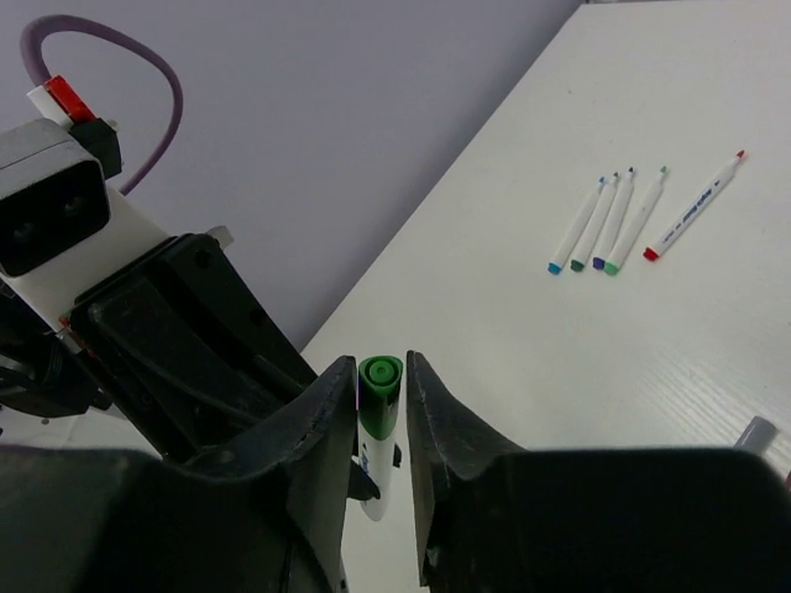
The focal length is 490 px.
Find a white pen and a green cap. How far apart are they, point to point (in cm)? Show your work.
White pen: pixel (627, 240), depth ≈ 43.4 cm
Green cap: pixel (380, 373), depth ≈ 13.4 cm
Gap across the image ≈ 22.2 cm
Depth gap = 43.4 - 13.4 = 30.0 cm
Distance = sqrt(gap across the image^2 + depth gap^2) = sqrt(22.2^2 + 30.0^2) = 37.3 cm
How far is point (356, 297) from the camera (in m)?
0.780
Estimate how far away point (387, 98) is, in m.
0.713
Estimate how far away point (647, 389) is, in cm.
36.0
